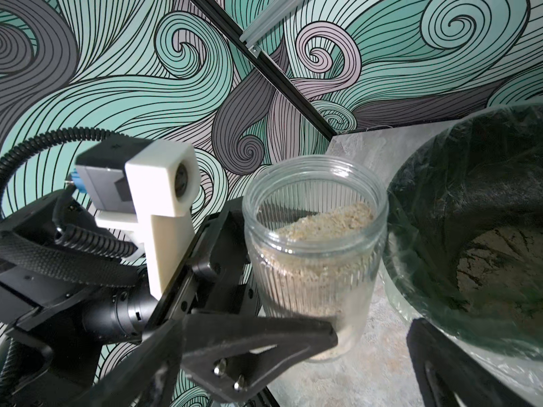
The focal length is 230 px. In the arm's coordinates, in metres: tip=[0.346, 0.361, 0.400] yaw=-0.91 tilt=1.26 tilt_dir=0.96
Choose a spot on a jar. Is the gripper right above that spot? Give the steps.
Jar: at (316, 277)
Spot straight below the gripper: (339, 343)
Error right in the image ≈ 0.008 m (measured in the arm's xy plane; from this camera angle, the point appears left of the landing spot)
Error up in the image ≈ 0.022 m
Image right, in the arm's axes = (cos(yaw), sin(yaw)) = (cos(-0.91), sin(-0.91)) = (0.614, -0.790)
Image up, in the arm's axes = (-sin(yaw), cos(yaw)) = (0.790, 0.614)
Move = error right × image right + error up × image up = 0.008 × (0.614, -0.790) + 0.022 × (0.790, 0.614) = (0.022, 0.007) m
Goal = tip + move = (0.346, 0.361) + (0.022, 0.007) = (0.368, 0.368) m
Length of the move = √(0.022² + 0.007²) = 0.023 m
Lined up (within 0.02 m)? 0.023 ≥ 0.02, so no
